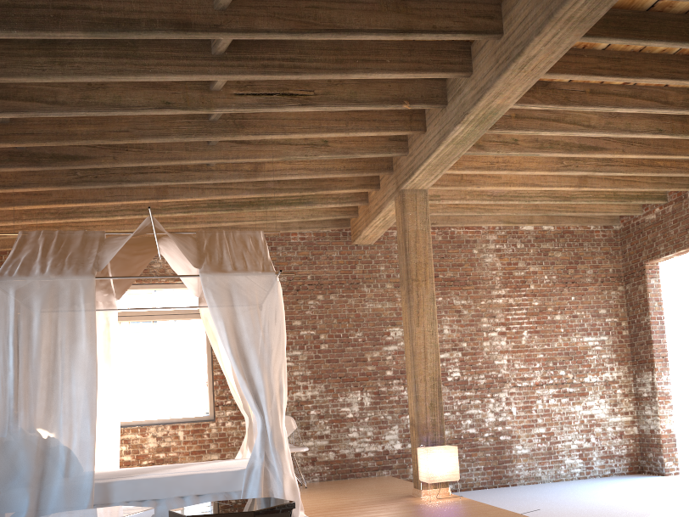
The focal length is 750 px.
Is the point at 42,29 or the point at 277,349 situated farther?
the point at 277,349

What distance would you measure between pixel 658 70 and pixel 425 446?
3.95 meters

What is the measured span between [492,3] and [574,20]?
0.84m

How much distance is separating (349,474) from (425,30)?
6284mm

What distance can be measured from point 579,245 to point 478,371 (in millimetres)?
2478

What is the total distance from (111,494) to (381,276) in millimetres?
5275

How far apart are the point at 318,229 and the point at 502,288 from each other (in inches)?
108

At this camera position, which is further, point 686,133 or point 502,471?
point 502,471

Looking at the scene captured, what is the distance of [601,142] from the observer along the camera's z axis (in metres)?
7.92

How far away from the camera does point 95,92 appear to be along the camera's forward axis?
19.0 ft

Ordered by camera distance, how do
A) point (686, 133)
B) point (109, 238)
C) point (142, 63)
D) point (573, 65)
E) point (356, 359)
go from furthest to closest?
point (356, 359) → point (686, 133) → point (109, 238) → point (573, 65) → point (142, 63)

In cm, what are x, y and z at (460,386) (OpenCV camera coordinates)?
(161, 177, 1018)

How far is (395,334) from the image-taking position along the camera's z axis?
33.3 ft

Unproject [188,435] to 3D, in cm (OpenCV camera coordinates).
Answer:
(-195, 222, 937)

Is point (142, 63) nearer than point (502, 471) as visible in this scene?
Yes

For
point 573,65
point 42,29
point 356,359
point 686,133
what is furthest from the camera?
point 356,359

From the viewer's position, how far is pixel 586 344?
10.7 metres

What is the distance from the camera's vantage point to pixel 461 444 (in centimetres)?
1000

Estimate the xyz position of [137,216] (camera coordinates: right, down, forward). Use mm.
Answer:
(-2301, -458, 8600)

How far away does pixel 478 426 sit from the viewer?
33.1ft

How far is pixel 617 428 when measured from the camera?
413 inches

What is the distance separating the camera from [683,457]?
16199 mm

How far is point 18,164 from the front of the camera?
6734 mm
